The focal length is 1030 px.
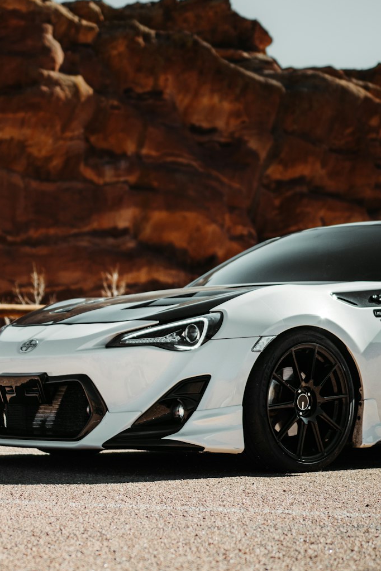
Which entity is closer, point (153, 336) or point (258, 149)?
point (153, 336)

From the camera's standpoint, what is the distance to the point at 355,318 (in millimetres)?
5910

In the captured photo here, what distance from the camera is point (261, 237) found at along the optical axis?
39873 millimetres

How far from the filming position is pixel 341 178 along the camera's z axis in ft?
136

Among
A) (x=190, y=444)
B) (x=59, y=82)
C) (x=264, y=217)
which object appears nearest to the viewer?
(x=190, y=444)

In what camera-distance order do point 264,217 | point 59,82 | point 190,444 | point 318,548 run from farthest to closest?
point 264,217 → point 59,82 → point 190,444 → point 318,548

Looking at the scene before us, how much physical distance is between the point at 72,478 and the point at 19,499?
773mm

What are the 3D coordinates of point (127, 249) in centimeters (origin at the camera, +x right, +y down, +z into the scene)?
(-216, -125, 3530)

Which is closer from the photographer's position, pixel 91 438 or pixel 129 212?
pixel 91 438

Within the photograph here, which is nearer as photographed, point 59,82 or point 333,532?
point 333,532

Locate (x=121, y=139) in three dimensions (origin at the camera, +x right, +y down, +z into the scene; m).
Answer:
(-2.38, -5.05, 35.49)

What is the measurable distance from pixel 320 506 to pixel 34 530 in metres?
1.30

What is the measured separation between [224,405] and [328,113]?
1402 inches

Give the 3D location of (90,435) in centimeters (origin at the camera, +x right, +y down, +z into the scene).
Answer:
(-52, 78, 536)

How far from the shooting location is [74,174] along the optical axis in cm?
3488

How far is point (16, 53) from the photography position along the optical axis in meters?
33.1

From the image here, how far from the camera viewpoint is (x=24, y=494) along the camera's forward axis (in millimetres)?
4843

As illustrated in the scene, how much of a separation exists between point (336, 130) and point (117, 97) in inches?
381

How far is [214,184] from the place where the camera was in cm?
3686

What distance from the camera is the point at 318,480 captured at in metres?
5.34

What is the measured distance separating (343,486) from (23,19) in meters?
30.7

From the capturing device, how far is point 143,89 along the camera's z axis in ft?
120

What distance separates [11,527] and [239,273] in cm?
333
